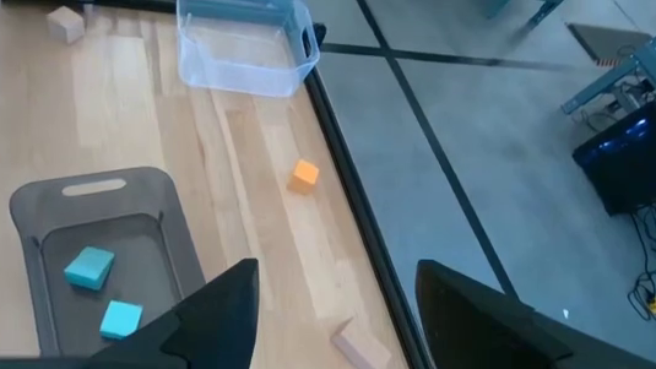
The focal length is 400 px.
To center the tan wood-coloured block located at (364, 351) on the gripper's axis, what sideways and vertical motion is required? In centimetres, please. No need to be exact. 7 centimeters to the right and 25 centimeters down should do it.
How much reach is still needed along the approach axis to get level with the orange block located at (302, 182)? In centimetres, please. No need to be exact. Estimated 42 centimeters.
what's the side-to-side gap from the fingers to the small teal block located at (87, 271)
In centimetres, please. No need to be exact. Just about 21 centimeters to the left.
